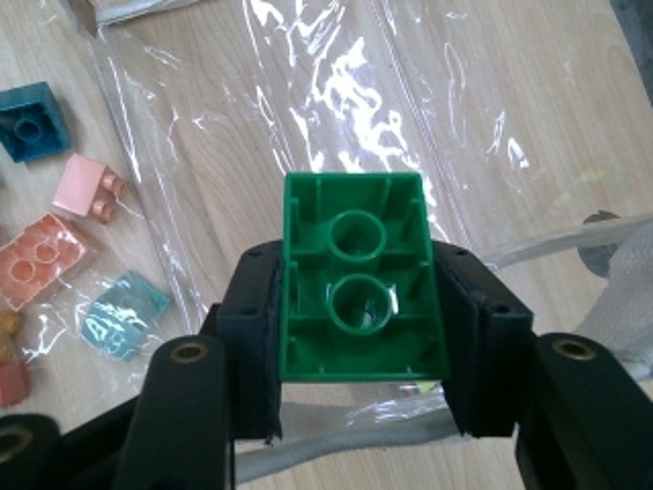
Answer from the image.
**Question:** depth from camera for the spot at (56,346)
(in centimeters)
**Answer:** 25.5 cm.

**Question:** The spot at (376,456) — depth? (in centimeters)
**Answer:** Looks like 28.4 cm.

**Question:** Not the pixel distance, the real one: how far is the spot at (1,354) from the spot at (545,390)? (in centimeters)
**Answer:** Just about 27.3 cm.

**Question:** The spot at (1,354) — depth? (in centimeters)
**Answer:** It's roughly 23.6 cm from the lens.

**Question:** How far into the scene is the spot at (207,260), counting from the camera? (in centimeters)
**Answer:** I'd say 27.6 cm.

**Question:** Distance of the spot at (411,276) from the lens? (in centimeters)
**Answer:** 9.5 cm or so.

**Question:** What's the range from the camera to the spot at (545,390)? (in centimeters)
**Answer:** Approximately 6.3 cm.

